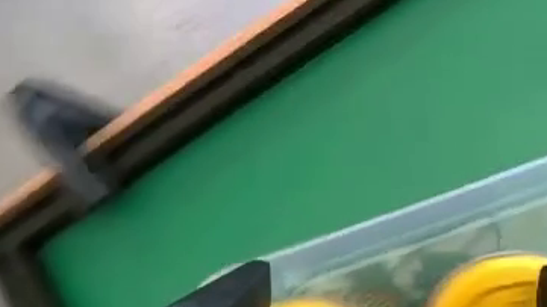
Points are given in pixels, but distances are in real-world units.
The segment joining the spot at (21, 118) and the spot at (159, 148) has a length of 63 mm.
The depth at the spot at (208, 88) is 258 mm.
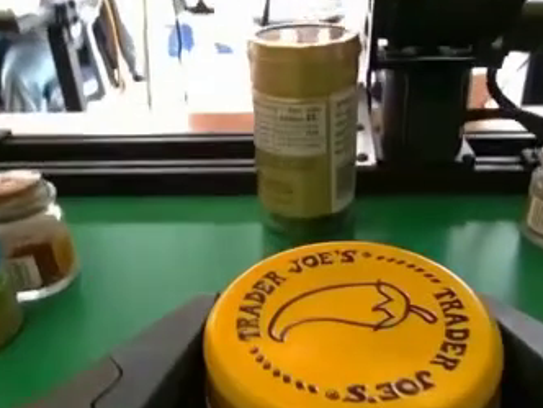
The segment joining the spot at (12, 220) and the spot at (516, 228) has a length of 268 mm.
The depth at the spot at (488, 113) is 390 mm.
